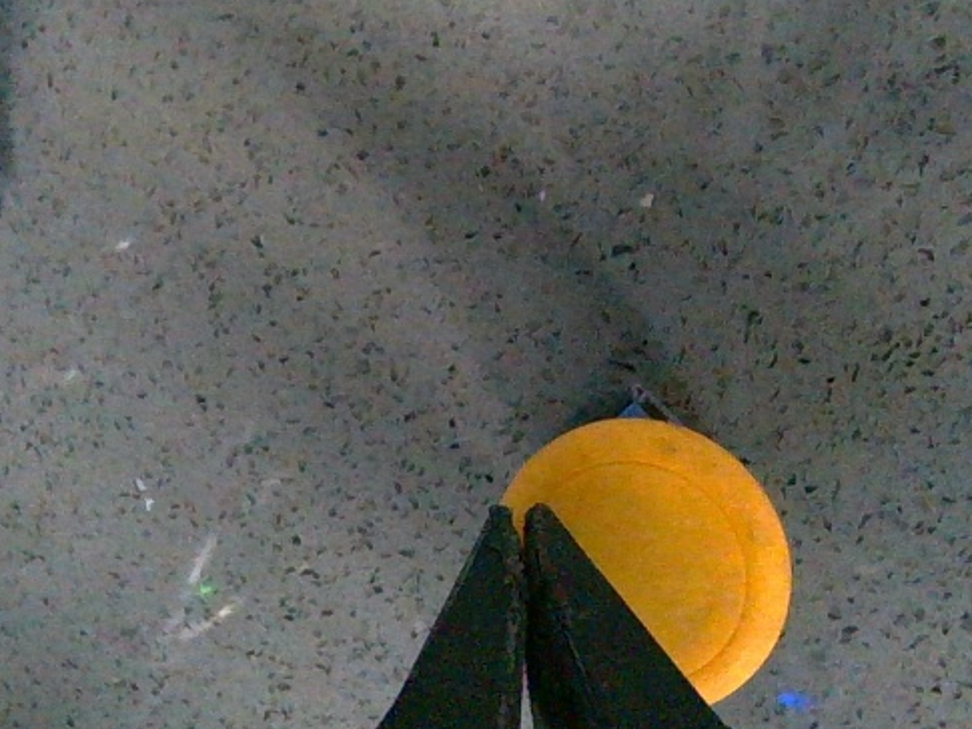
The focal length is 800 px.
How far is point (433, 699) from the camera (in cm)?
6.7
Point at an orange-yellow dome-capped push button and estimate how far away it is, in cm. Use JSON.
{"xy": [664, 511], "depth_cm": 9.9}
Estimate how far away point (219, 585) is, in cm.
19.0
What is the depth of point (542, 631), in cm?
8.5
